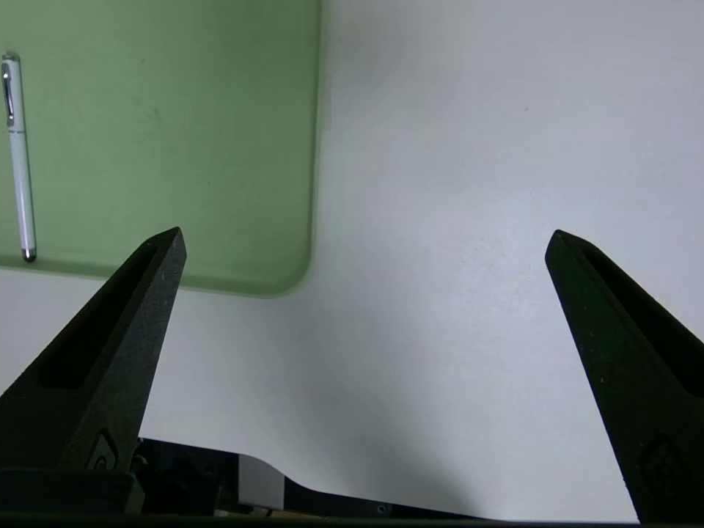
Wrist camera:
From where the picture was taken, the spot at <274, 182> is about 30.9 centimetres away.
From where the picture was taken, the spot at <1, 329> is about 34.9 centimetres away.
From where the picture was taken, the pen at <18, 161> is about 31.1 centimetres away.
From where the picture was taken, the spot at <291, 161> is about 30.5 centimetres away.
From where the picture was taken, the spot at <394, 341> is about 32.9 centimetres away.
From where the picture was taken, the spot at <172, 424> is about 36.1 centimetres away.
